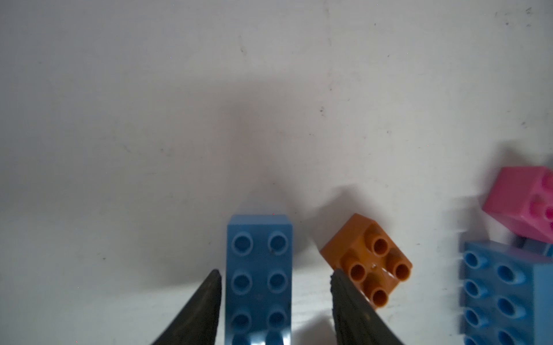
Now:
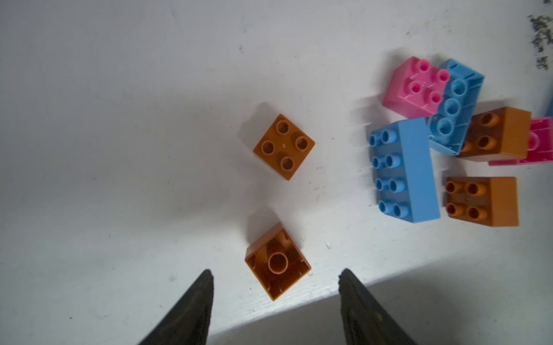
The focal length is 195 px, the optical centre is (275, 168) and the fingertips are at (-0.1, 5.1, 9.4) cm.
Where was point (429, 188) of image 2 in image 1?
out of view
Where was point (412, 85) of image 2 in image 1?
[546, 209]
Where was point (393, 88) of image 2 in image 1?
[504, 194]
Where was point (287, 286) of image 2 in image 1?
out of view
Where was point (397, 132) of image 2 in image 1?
[528, 277]
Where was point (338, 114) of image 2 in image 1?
[429, 214]
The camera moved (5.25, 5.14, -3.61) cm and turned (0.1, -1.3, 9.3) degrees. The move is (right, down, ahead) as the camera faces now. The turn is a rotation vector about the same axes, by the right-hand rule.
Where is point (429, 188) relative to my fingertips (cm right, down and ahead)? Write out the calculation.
Same point in image 1: out of view, so can't triangulate
Depth by eye: about 12.6 cm
Right of the camera = (x - centre x) * depth / focal length = (429 - 275) * 12.6 / 195 = 10.0 cm
Down from the camera = (y - centre y) * depth / focal length = (188 - 168) * 12.6 / 195 = 1.3 cm
From the fingertips = (right, down, depth) - fingertips = (10.0, 1.3, 12.6) - (-0.1, 5.1, 9.4) = (10.1, -3.8, 3.2) cm
Is that point where the fingertips would close? no
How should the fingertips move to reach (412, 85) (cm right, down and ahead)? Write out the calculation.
Same point in image 1: (546, 209)
Lens distortion: small
With the camera's turn undone = (546, 209) rotated by (-0.1, 1.3, -9.3) degrees = (563, 165)
Parallax in x = 563 - 412 = 151 px
Pixels from centre = 563 - 275 = 288 px
Depth = (focal length * move right - pixels from centre * move ahead) / parallax = (195 * 5.25 - 288 * (-3.61)) / 151 = (1023.75 - (-1039.68)) / 151 = 2063.43 / 151 = 13.7 cm
Right of the camera: about 9.7 cm
Down from the camera: about -5.4 cm
From the fingertips = (right, down, depth) - fingertips = (9.7, -5.4, 13.7) - (-0.1, 5.1, 9.4) = (9.8, -10.5, 4.3) cm
Is that point where the fingertips would close? no
